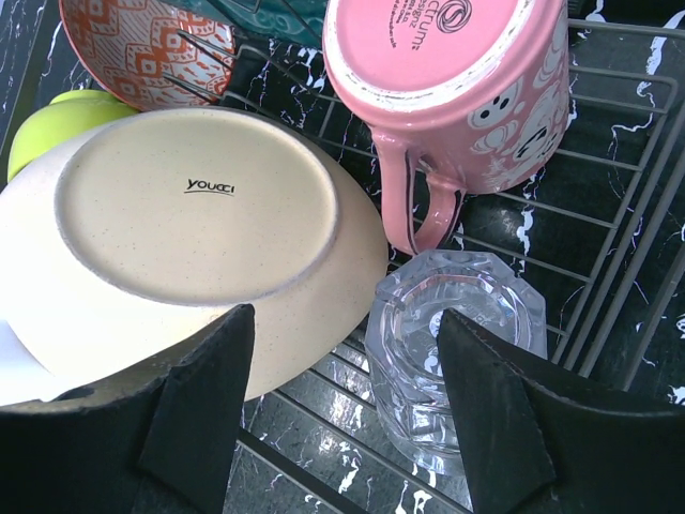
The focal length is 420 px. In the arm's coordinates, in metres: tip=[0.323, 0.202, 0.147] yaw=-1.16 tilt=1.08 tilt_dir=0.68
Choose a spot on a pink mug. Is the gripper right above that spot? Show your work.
Pink mug: pixel (457, 82)
Spot straight below the gripper: (439, 317)
Gap right in the image ≈ 0.046 m
Gap up in the image ≈ 0.073 m
Image right, in the arm's axes = (cos(yaw), sin(yaw)) = (cos(-1.16), sin(-1.16)) = (0.399, -0.917)
Image up, in the arm's axes = (-sin(yaw), cos(yaw)) = (0.917, 0.399)
Move = gap right × image right + gap up × image up = 0.046 × (0.399, -0.917) + 0.073 × (0.917, 0.399) = (0.085, -0.013) m
New position = tip + move = (0.323, 0.202) + (0.085, -0.013) = (0.408, 0.189) m
Distance to move = √(0.085² + (-0.013)²) = 0.086 m
Lined up (within 0.02 m)? 0.086 ≥ 0.02, so no
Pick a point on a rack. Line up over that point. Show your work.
Rack: pixel (579, 334)
Spot straight below the gripper: (439, 317)
Gap right in the image ≈ 0.078 m
Gap up in the image ≈ -0.010 m
Image right, in the arm's axes = (cos(yaw), sin(yaw)) = (cos(-1.16), sin(-1.16)) = (0.399, -0.917)
Image up, in the arm's axes = (-sin(yaw), cos(yaw)) = (0.917, 0.399)
Move = gap right × image right + gap up × image up = 0.078 × (0.399, -0.917) + (-0.010) × (0.917, 0.399) = (0.022, -0.076) m
New position = tip + move = (0.323, 0.202) + (0.022, -0.076) = (0.345, 0.126) m
Distance to move = √(0.022² + (-0.076)²) = 0.079 m
Lined up to begin with (within 0.02 m)? 0.079 ≥ 0.02, so no
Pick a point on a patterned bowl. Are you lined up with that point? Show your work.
Patterned bowl: pixel (157, 56)
Spot straight below the gripper: (439, 317)
Gap right in the image ≈ -0.203 m
Gap up in the image ≈ 0.211 m
Image right, in the arm's axes = (cos(yaw), sin(yaw)) = (cos(-1.16), sin(-1.16)) = (0.399, -0.917)
Image up, in the arm's axes = (-sin(yaw), cos(yaw)) = (0.917, 0.399)
Move = gap right × image right + gap up × image up = -0.203 × (0.399, -0.917) + 0.211 × (0.917, 0.399) = (0.112, 0.270) m
New position = tip + move = (0.323, 0.202) + (0.112, 0.270) = (0.435, 0.472) m
Distance to move = √(0.112² + 0.270²) = 0.292 m
Lined up (within 0.02 m)? 0.292 ≥ 0.02, so no
